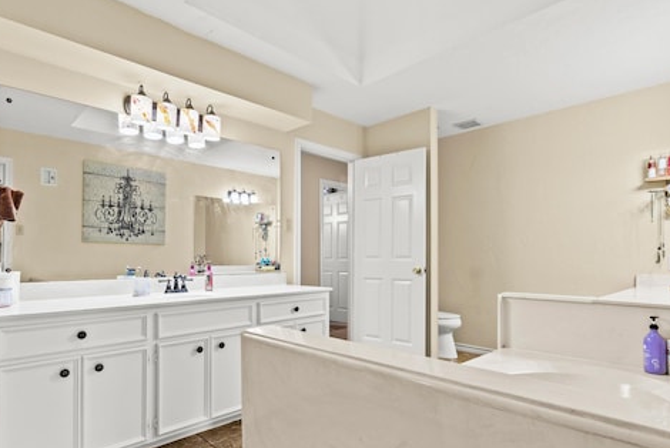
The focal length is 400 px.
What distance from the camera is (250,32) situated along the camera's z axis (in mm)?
2569

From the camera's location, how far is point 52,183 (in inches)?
89.1

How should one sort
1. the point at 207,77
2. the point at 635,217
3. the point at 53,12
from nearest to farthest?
the point at 53,12, the point at 207,77, the point at 635,217

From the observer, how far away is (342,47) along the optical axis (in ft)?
10.1

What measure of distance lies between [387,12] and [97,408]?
284 cm

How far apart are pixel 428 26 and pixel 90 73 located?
2121mm

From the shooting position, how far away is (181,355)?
2191 millimetres

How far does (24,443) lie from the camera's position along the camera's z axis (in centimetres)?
165

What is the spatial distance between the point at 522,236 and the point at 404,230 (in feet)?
3.92

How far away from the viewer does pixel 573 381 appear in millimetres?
1414

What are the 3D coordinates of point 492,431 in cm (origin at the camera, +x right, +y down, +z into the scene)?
(22, 29, 55)

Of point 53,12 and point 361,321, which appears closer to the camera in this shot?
point 53,12

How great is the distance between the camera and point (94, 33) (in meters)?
2.18

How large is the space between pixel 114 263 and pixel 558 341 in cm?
245

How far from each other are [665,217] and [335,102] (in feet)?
9.13

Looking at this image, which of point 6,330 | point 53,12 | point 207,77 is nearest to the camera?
point 6,330

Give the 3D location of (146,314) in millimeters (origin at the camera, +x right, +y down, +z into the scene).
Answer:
(-1004, 484, 2074)

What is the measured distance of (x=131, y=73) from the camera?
7.94 ft

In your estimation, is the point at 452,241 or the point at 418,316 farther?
the point at 452,241

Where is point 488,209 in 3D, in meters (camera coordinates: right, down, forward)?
(1.58, -0.14, 4.26)

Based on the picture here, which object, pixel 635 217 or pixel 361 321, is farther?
pixel 361 321

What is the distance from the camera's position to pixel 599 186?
3.57 m

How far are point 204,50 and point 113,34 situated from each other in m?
0.57
